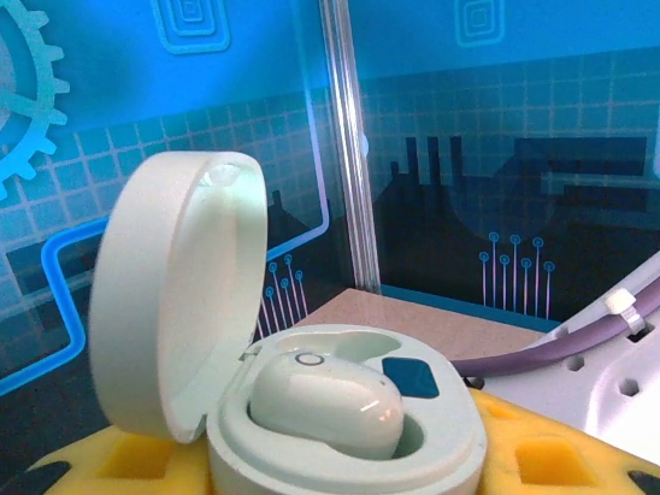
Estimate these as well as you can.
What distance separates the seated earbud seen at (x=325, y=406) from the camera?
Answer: 5.8 centimetres.
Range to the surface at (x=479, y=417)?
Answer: 6.4 centimetres.
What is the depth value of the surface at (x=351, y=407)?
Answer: 5.8 centimetres.
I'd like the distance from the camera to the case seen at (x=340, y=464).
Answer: 5.2 centimetres.
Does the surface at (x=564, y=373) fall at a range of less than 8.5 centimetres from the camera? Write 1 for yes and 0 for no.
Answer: 0
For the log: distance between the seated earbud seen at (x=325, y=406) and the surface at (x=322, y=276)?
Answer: 85.1 centimetres.
